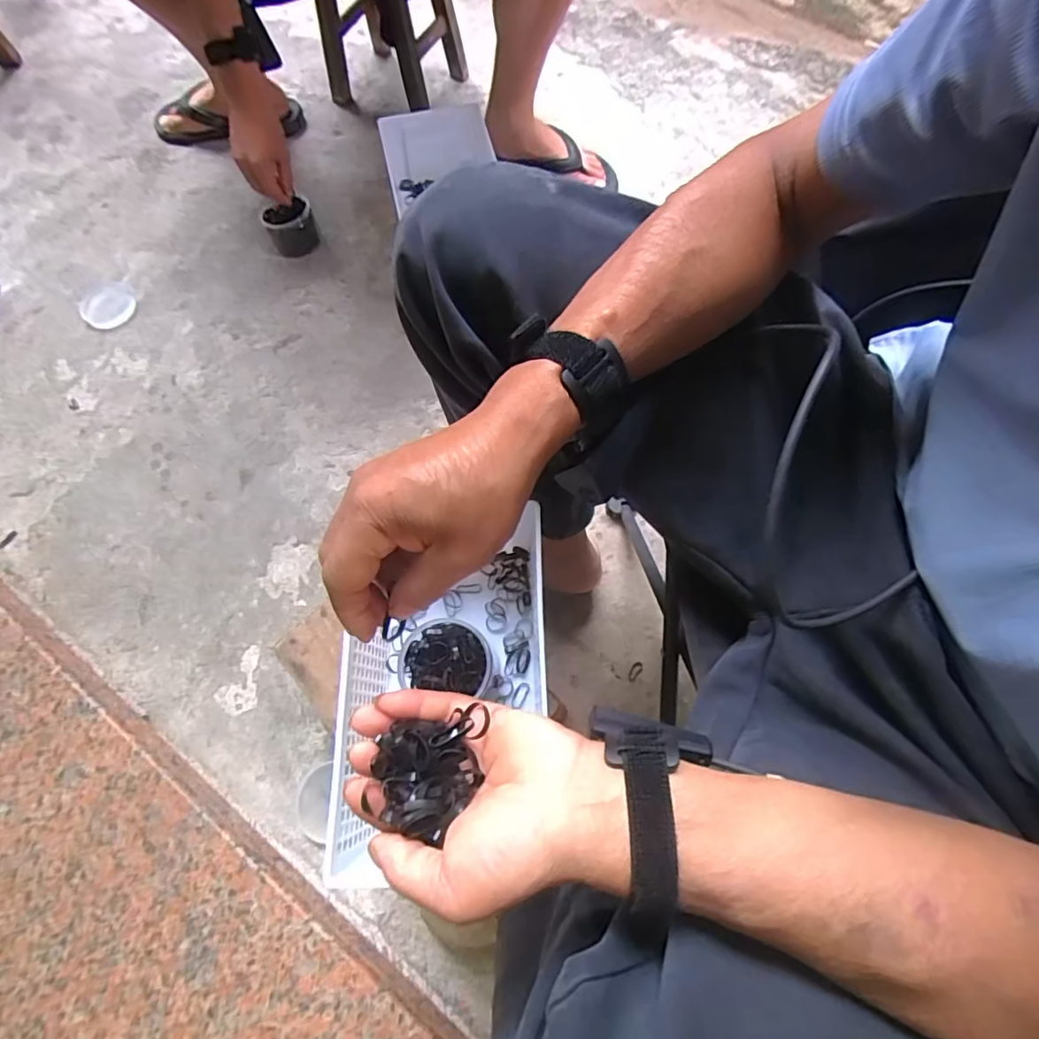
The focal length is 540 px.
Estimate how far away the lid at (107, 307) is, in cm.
89.7
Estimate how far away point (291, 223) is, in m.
0.877
